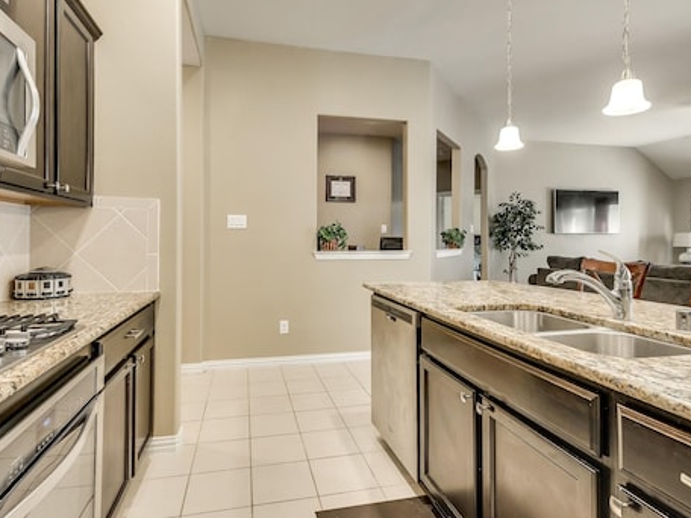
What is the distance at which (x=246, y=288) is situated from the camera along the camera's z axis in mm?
3384

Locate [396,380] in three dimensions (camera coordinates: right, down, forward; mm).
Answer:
(242, 595, 1979)

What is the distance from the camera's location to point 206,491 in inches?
71.7

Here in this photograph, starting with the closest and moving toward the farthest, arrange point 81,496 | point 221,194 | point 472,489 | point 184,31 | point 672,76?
point 81,496 < point 472,489 < point 184,31 < point 221,194 < point 672,76

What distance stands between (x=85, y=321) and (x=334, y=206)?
3.99 m

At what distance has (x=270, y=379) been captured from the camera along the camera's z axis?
3189 millimetres

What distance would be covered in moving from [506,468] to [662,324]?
69 cm

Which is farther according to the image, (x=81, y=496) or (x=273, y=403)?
(x=273, y=403)

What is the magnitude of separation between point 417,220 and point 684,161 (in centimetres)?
702

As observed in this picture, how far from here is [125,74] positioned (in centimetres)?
193

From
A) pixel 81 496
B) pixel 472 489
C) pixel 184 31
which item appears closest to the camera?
pixel 81 496

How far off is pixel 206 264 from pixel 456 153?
11.3 feet

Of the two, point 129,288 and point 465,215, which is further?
point 465,215

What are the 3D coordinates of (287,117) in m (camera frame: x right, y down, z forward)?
(-0.54, -1.29, 3.39)

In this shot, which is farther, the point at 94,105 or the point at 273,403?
the point at 273,403

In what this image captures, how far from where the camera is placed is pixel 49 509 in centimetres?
91

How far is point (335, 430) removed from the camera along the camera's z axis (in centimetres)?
241

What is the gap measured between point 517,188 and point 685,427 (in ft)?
23.6

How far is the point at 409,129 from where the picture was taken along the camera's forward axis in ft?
12.5

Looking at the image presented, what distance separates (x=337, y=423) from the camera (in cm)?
250

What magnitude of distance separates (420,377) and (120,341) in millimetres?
1241

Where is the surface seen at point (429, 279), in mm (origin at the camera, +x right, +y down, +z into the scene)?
(825, 190, 3958)

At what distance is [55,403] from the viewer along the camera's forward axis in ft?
3.04
